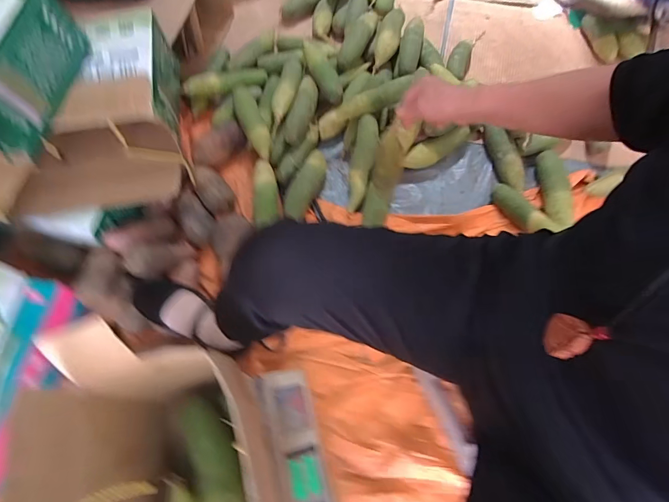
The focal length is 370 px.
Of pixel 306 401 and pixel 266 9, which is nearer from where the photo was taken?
pixel 306 401

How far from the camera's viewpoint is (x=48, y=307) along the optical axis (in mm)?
670

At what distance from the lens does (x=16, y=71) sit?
578 mm

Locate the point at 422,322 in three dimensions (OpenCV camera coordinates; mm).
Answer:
(93, 75, 395)

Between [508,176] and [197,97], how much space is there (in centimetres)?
80.7

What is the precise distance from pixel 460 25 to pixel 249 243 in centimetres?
113.9

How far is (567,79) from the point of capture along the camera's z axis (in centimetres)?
43.3

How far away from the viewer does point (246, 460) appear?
14.91 inches

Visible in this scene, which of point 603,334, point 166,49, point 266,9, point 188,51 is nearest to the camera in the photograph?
point 603,334

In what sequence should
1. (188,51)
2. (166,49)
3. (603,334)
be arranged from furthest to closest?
1. (188,51)
2. (166,49)
3. (603,334)

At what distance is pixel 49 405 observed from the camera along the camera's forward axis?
359 millimetres

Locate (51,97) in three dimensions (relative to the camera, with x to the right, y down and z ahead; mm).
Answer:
(-498, -270, 659)

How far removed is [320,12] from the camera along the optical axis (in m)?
1.095

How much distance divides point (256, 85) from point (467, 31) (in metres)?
0.674

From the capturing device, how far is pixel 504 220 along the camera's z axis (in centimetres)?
88.2

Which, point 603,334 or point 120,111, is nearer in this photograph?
point 603,334

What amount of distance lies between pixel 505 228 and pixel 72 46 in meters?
0.953

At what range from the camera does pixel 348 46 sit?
3.340 feet

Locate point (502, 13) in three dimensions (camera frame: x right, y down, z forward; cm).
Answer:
(52.5, -74.5, 117.0)

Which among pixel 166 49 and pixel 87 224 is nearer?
pixel 87 224

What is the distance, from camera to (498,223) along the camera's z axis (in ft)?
2.897

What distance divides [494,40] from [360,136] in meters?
0.591

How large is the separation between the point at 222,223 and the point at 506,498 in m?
0.684
